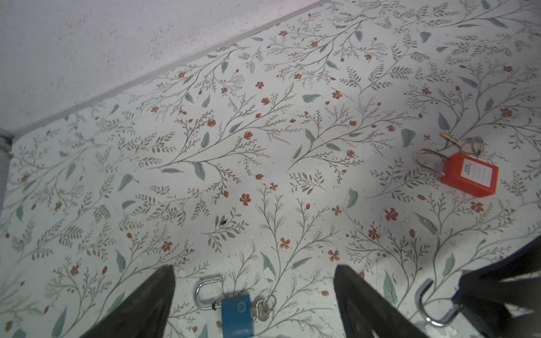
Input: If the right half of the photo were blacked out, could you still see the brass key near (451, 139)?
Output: no
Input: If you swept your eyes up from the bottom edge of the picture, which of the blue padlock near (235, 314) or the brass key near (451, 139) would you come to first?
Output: the blue padlock
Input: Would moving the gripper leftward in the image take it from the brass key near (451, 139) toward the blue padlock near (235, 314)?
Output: yes
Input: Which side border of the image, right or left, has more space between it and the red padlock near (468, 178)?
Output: left
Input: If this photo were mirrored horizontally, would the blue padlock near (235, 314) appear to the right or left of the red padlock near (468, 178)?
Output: right
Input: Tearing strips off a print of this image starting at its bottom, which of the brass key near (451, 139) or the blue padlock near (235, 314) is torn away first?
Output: the blue padlock
